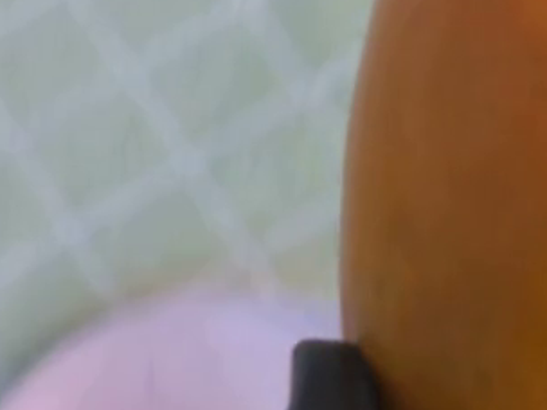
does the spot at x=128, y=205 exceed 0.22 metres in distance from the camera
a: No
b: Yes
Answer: b
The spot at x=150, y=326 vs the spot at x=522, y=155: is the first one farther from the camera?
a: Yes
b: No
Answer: a
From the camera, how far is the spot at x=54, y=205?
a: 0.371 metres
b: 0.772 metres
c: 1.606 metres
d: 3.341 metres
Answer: a
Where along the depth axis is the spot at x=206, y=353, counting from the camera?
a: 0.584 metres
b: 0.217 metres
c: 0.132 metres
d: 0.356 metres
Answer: d
